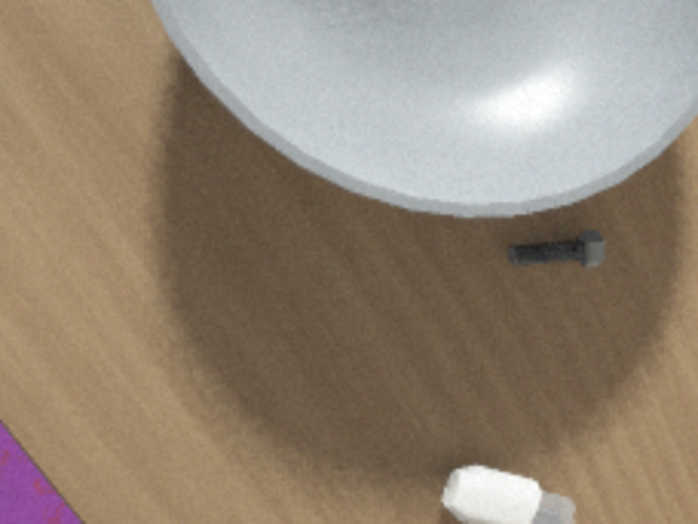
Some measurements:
Depth to point (x=546, y=519), please. Use mm. 232 millimeters
I want to know how far the plug @ (x=506, y=501) is from the camera. Use mm. 227 millimeters
Point (x=50, y=219) is less than 160 millimeters from camera, true? no
At what distance from the camera does the bolt @ (x=567, y=249) appear? Use mm. 222 millimeters
